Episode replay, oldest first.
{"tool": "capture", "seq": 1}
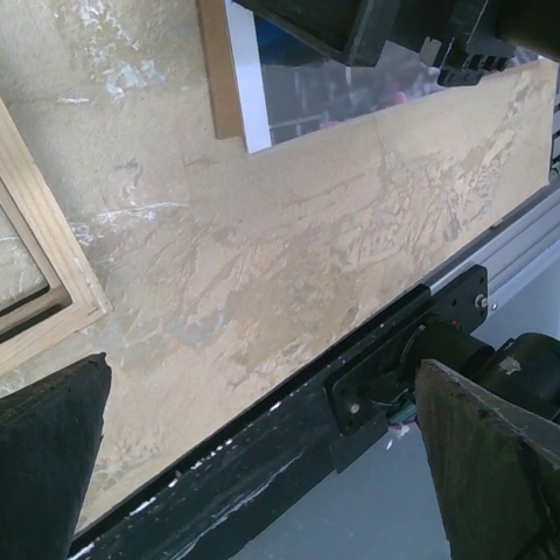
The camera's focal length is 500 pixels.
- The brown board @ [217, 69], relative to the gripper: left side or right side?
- left
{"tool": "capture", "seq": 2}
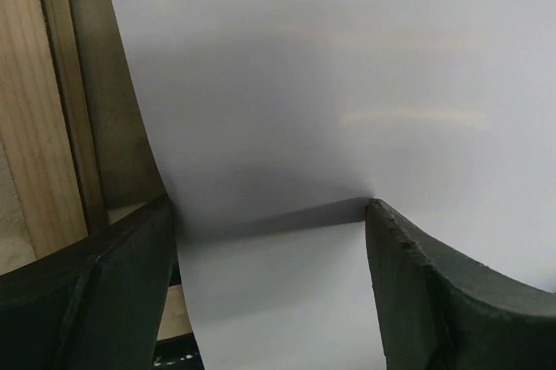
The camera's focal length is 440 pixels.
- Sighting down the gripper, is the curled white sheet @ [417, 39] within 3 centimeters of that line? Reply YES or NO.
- NO
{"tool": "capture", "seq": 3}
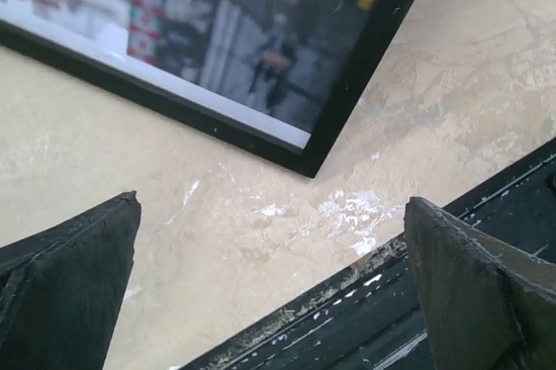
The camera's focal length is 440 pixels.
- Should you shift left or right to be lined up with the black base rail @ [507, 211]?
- right
